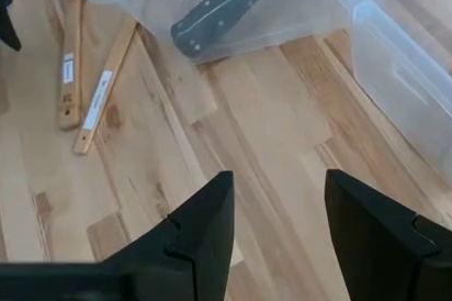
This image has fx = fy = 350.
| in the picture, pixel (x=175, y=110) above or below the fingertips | above |
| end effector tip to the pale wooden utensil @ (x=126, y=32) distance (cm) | 39.2 |
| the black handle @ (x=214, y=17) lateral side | left |
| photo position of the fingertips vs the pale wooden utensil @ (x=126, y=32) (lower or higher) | lower |
